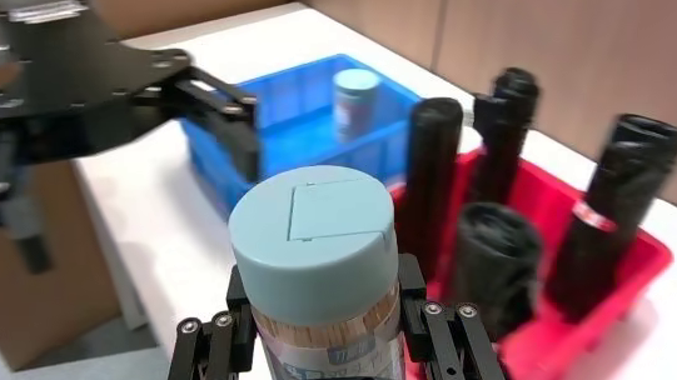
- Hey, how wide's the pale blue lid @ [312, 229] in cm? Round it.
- 4 cm
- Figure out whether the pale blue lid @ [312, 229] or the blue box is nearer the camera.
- the pale blue lid
